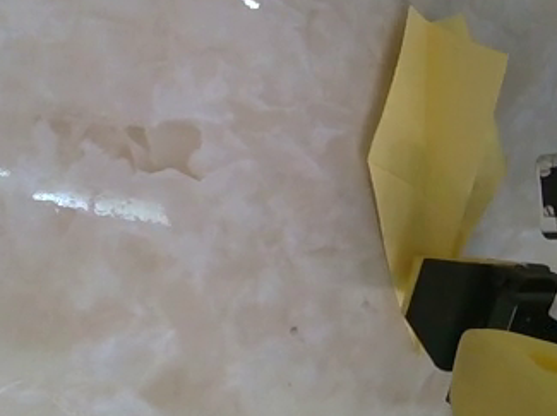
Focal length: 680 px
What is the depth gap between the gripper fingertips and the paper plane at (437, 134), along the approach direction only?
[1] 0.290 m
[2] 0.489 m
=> [1] 0.290 m
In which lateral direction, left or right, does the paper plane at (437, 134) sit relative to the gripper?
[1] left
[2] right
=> [2] right
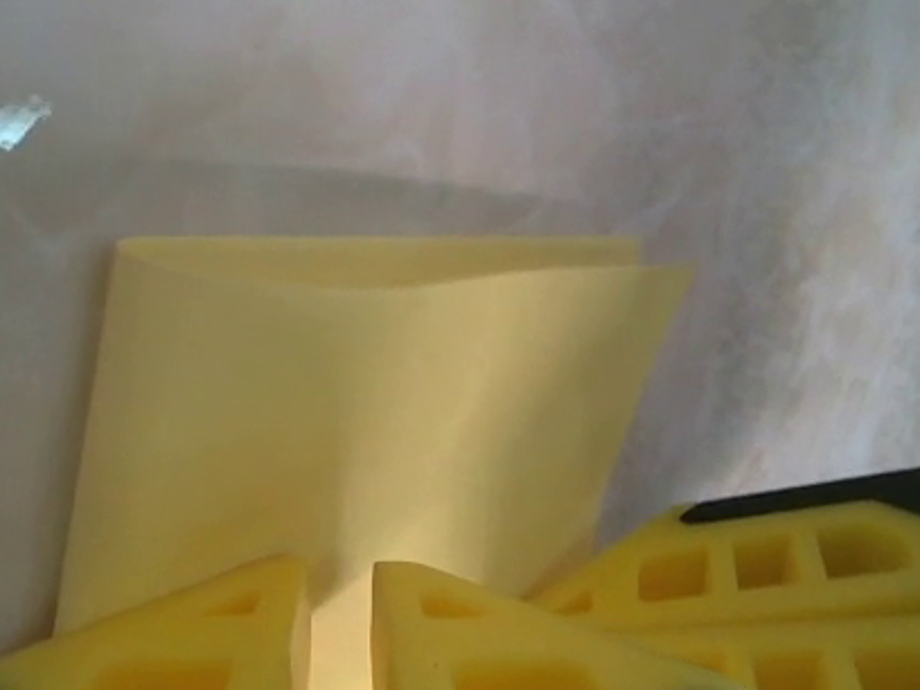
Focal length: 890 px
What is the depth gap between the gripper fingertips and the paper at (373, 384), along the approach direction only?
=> 0.014 m
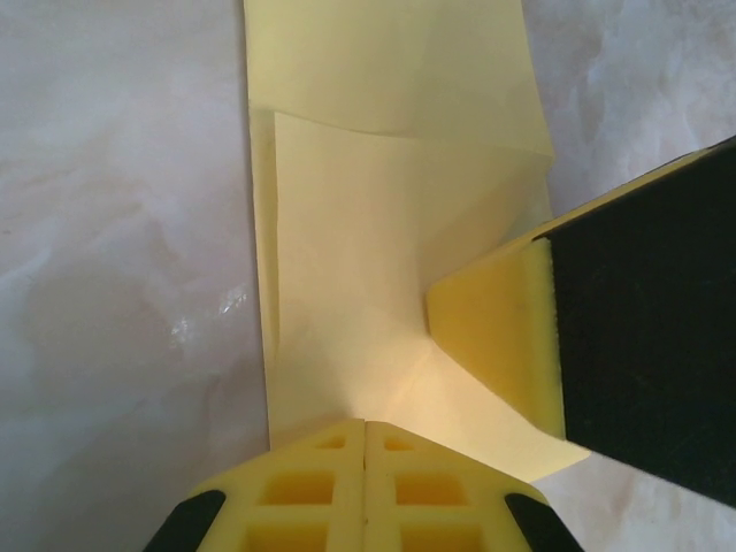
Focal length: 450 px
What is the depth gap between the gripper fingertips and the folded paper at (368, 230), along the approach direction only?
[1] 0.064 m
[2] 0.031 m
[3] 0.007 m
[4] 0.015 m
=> [2] 0.031 m
